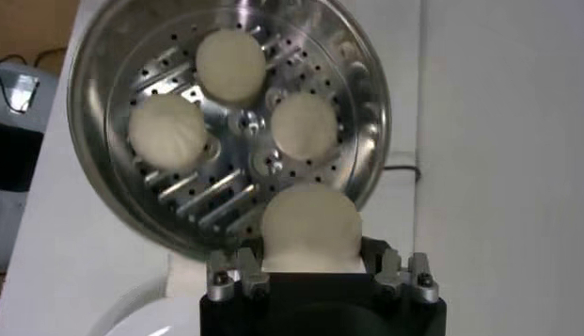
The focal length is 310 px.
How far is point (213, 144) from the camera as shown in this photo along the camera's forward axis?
0.35 m

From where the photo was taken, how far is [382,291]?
148 mm

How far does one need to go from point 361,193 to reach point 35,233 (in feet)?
1.44

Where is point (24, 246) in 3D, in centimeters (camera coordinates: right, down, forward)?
(-35.9, 10.5, 42.1)

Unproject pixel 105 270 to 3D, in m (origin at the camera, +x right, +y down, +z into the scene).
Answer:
(-0.260, 0.143, 0.435)

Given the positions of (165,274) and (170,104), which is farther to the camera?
(165,274)

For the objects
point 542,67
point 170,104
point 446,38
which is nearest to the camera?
point 170,104

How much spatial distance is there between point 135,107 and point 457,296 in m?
0.48

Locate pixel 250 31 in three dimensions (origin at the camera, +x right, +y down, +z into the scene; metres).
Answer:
(-0.050, -0.164, 0.378)

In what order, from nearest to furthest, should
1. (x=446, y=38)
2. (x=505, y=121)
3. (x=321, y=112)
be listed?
(x=321, y=112) < (x=505, y=121) < (x=446, y=38)

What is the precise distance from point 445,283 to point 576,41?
1.141 ft

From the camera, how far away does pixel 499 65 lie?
1.430 ft

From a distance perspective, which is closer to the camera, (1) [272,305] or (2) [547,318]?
(1) [272,305]

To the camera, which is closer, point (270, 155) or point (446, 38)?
point (270, 155)

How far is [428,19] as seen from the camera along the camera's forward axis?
63.2cm

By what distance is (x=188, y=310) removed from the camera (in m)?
0.43

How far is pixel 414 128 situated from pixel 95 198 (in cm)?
54.8

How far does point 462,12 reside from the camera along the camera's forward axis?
53.3 cm

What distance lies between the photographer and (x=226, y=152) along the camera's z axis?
35.4 cm

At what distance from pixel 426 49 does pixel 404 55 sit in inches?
1.87

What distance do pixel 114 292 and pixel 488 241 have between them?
51.3 cm

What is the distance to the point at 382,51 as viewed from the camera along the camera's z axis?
0.61 m

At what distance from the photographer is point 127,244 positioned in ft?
1.47
